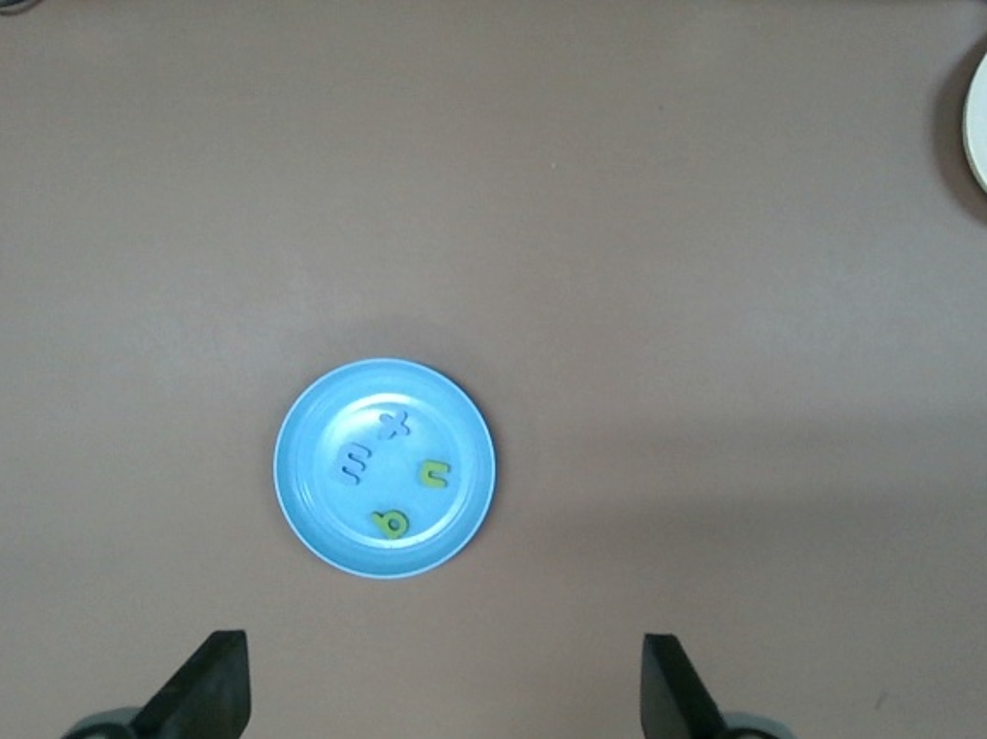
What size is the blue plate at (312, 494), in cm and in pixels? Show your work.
Physical size: about 20.0 cm
Edge pixels: (274, 468), (496, 468)
Size in the image = 496 - 274 = 222 px
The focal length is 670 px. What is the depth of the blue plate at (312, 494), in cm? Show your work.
Distance = focal length * physical size / size in the image = 670 * 20.0 / 222 = 60.4 cm
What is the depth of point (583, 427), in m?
0.62
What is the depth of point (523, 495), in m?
0.63
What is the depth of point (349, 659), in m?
0.63
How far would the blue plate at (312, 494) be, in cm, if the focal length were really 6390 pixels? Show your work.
Distance = focal length * physical size / size in the image = 6390 * 20.0 / 222 = 575.7 cm
